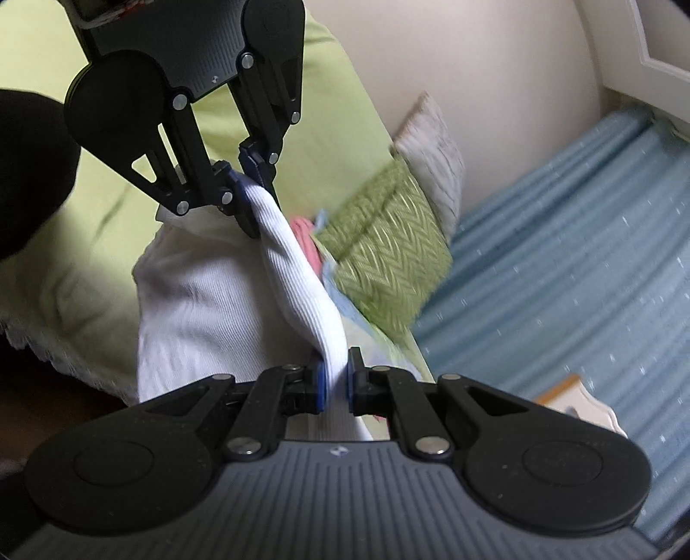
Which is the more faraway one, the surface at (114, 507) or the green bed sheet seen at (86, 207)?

green bed sheet seen at (86, 207)

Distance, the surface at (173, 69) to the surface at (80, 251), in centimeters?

32.3

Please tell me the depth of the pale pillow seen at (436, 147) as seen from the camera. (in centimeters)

97.0

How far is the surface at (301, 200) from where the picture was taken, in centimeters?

83.6

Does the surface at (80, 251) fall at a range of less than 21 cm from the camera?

no

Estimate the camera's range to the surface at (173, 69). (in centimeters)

8.4

